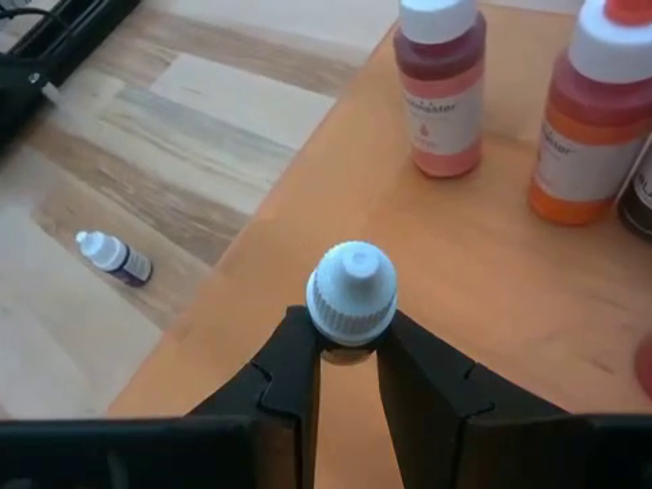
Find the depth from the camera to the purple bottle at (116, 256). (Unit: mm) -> 228 millimetres
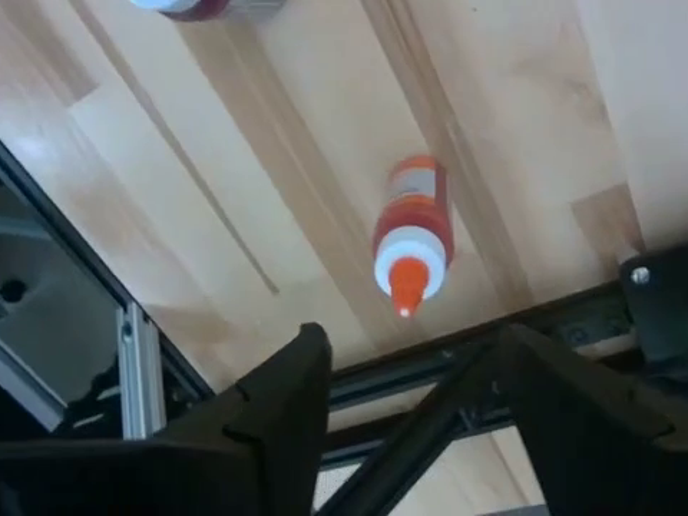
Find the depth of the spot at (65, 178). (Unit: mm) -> 301 millimetres
